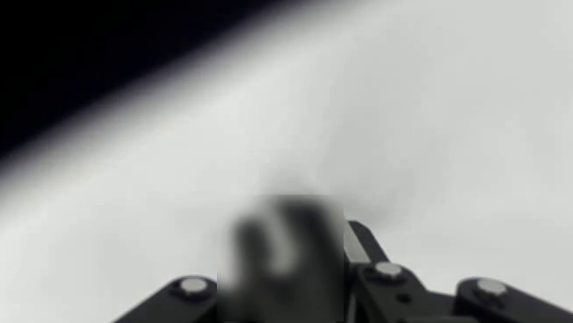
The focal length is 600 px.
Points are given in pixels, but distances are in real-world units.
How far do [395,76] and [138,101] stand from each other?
6.6 cm

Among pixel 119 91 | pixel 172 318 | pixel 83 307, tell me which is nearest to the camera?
pixel 172 318

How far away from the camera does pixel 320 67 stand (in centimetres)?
15.5

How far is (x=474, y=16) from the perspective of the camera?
0.511 ft

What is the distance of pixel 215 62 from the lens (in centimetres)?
15.1

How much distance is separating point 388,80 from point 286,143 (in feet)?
0.099

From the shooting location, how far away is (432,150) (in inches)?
6.64

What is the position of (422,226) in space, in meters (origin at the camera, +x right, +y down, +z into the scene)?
(0.037, 0.018, 0.178)

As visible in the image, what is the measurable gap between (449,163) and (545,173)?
26mm

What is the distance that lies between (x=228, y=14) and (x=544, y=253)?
0.113m

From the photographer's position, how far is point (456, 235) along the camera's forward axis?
0.180 metres

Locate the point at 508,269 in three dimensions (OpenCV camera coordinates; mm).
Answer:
(62, 31, 187)

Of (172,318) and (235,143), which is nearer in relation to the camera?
(172,318)

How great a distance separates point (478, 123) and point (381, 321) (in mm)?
72

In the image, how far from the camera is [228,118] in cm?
15.7

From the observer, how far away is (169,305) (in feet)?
0.369

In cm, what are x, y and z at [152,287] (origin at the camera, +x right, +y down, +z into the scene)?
(-4.0, 3.8, 17.5)

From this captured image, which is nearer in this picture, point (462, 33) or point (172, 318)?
point (172, 318)

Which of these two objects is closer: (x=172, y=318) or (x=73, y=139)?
(x=172, y=318)

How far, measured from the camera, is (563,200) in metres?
0.180

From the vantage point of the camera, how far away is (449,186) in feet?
0.570

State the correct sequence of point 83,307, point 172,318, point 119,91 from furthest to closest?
1. point 83,307
2. point 119,91
3. point 172,318

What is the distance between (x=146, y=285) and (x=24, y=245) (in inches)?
1.48
